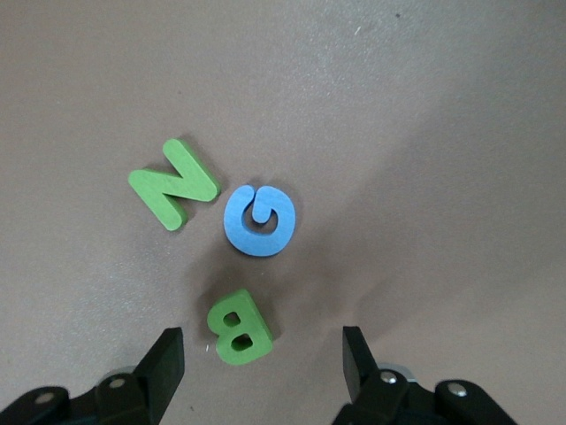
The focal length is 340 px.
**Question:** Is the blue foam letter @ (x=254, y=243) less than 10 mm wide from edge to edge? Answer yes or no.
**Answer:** no

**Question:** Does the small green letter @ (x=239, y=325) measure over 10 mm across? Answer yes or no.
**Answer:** yes

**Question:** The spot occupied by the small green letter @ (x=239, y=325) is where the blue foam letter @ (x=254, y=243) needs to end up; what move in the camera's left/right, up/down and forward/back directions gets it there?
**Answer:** left: 7 mm, down: 37 mm, forward: 5 mm

